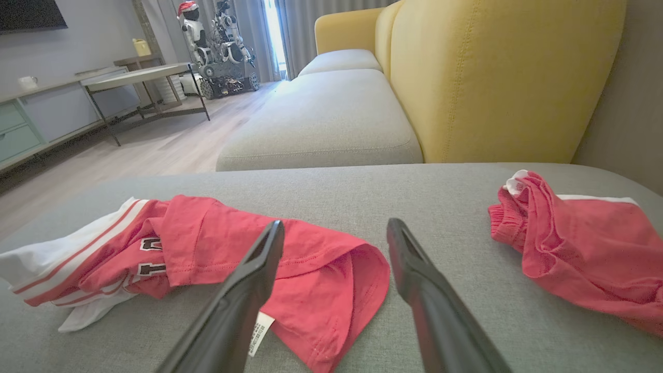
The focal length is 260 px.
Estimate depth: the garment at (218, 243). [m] 0.251
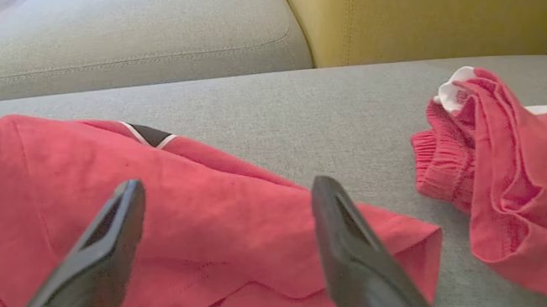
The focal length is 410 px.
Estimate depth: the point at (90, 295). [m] 0.073
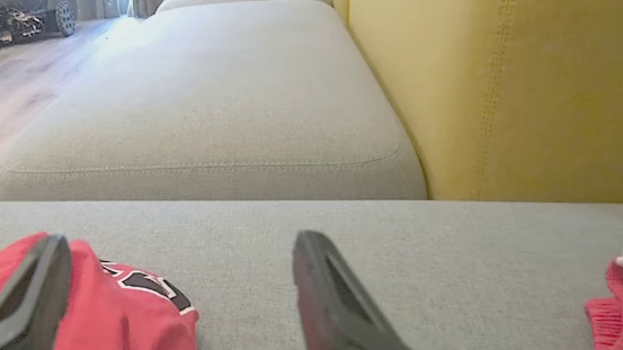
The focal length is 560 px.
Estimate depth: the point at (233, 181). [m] 0.666
